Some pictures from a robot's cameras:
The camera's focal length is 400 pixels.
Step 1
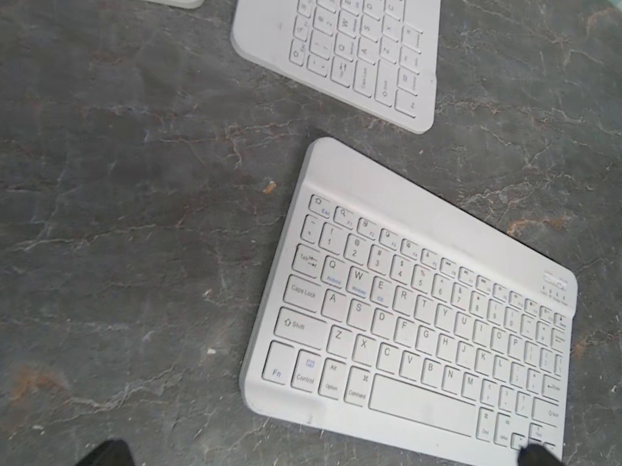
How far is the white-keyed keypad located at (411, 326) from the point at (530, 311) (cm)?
roughly 11.5 centimetres
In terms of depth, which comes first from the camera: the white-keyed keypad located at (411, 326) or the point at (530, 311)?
the white-keyed keypad located at (411, 326)
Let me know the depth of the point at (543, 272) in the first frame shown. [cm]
roughly 31.4 centimetres
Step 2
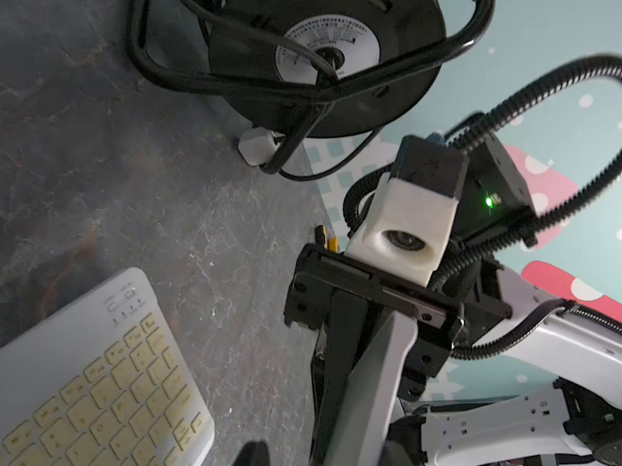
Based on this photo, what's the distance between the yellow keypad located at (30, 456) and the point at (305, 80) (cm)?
roughly 36.6 centimetres
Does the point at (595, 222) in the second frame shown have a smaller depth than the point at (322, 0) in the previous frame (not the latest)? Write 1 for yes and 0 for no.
0
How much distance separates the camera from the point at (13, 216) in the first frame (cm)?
roughly 17.6 centimetres
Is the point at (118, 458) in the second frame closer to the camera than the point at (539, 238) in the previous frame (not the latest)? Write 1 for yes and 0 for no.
1
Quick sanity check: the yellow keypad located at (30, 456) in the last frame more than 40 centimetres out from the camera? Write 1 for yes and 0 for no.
0
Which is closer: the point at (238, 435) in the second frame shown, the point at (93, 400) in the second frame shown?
the point at (93, 400) in the second frame shown
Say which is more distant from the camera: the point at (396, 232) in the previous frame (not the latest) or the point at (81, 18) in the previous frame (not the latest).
the point at (396, 232) in the previous frame (not the latest)
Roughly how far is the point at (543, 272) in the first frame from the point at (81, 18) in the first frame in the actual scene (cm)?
roughly 34.6 centimetres
